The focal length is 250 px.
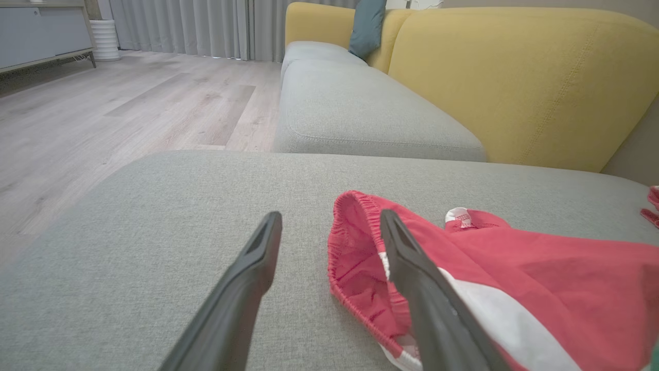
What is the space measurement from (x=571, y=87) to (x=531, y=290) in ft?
2.070

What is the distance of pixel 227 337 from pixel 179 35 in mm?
4052

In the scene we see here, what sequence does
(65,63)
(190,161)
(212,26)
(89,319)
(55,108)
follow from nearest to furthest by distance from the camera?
(89,319) → (190,161) → (55,108) → (65,63) → (212,26)

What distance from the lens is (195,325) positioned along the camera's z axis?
60 mm

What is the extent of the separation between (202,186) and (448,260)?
0.285 meters

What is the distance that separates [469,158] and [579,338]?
1.946ft

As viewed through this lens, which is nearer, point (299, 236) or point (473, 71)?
point (299, 236)

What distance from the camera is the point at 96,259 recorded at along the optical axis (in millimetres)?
215

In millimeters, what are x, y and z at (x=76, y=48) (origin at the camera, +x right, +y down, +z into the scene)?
(-2113, -1239, 1963)

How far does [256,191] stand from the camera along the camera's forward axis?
0.310 metres

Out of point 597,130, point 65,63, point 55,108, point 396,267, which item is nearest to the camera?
point 396,267

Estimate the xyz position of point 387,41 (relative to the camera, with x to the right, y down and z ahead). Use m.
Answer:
(0.353, -0.948, 1.522)

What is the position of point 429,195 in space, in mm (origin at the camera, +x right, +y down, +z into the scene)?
(133, -2, 336)

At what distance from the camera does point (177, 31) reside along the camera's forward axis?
3.006 metres

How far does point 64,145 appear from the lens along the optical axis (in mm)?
1057

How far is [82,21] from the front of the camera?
6.483 feet

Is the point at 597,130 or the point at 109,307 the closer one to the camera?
the point at 109,307

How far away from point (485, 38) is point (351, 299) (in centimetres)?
92.2

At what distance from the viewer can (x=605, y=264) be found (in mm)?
161

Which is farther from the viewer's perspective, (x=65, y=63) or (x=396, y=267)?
(x=65, y=63)

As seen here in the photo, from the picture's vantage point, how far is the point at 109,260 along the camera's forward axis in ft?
0.704

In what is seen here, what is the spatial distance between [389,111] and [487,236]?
56.0 centimetres

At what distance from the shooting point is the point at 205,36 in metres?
3.077
